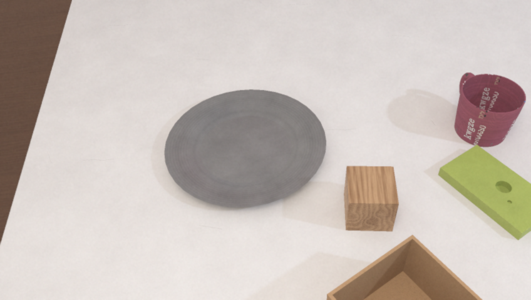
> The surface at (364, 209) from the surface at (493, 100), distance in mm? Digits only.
288
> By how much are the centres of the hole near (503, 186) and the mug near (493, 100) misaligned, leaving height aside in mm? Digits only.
118
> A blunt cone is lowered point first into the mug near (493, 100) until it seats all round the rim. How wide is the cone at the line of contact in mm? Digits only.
78
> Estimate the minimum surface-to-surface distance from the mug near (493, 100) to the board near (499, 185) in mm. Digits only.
11
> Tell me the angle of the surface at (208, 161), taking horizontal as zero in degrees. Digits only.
0
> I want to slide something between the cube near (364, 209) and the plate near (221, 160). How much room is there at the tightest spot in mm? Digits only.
43
